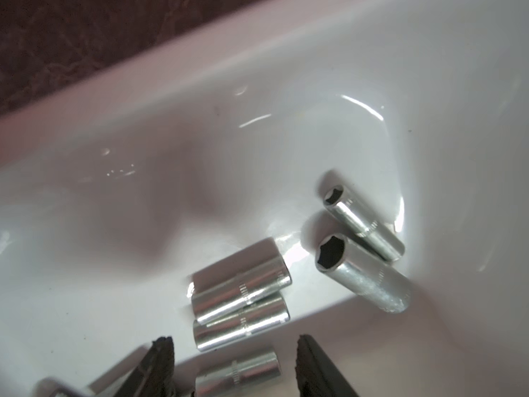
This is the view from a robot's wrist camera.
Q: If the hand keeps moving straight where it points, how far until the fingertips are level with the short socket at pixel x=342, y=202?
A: 32 millimeters
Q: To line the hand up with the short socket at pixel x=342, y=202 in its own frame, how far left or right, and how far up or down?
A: 47 millimeters right, 45 millimeters up
